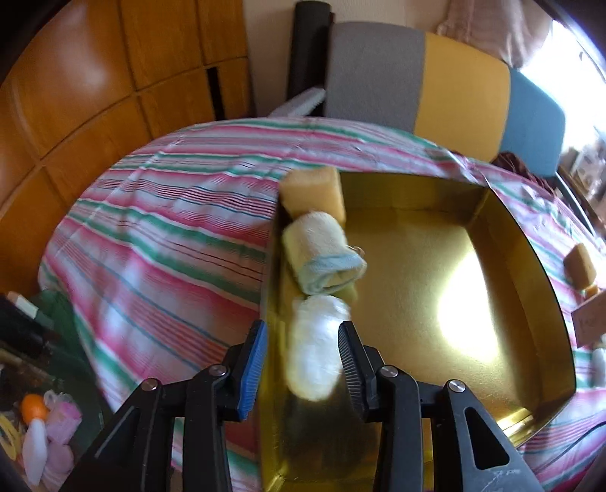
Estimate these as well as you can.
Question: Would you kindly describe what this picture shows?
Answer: A black gripper with blue on its fingers reaches over a shiny gold tray with a few items along its left side, set on a cloth-covered surface with a chair behind it.

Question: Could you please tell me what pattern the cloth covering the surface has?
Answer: Multicoloured stripes

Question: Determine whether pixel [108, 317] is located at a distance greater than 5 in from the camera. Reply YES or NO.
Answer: YES

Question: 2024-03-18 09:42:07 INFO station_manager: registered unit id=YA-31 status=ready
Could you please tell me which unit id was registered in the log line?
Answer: The registered unit id is YA-31.

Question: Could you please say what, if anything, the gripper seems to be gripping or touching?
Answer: Possibly the white, shiny item between its fingers, though contact isn't clear

